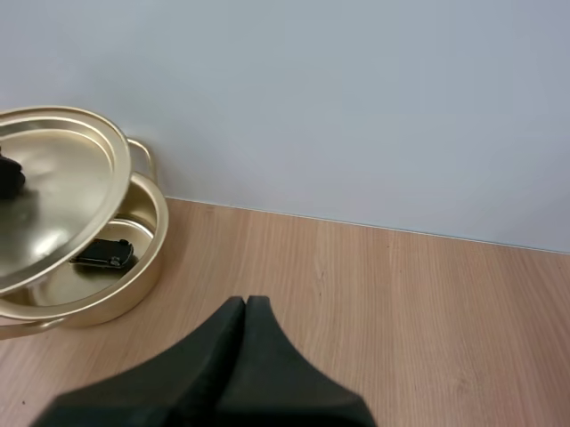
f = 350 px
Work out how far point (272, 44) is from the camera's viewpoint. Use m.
I'd say 0.26 metres.
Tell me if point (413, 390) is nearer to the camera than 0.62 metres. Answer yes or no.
yes
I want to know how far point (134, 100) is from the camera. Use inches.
13 inches, roughly.
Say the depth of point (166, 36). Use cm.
Point (166, 36) sits about 26 centimetres away.
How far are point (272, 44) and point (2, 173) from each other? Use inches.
About 8 inches, straight-line.
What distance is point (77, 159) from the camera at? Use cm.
Roughly 26 centimetres from the viewpoint.
